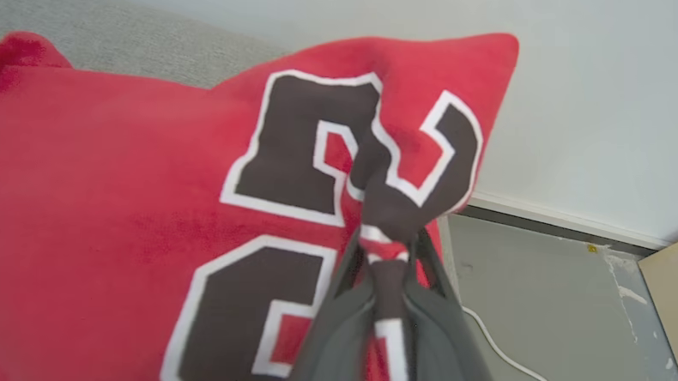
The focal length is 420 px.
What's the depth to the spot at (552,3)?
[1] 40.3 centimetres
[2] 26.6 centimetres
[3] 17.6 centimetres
1
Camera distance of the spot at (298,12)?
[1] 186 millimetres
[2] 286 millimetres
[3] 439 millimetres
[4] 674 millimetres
3
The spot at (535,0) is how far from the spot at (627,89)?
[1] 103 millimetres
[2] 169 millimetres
2
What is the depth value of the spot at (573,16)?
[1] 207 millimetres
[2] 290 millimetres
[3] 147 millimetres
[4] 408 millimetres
4
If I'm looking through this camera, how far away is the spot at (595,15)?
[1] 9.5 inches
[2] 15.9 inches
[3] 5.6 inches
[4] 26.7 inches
2
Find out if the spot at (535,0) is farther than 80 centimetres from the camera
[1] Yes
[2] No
2
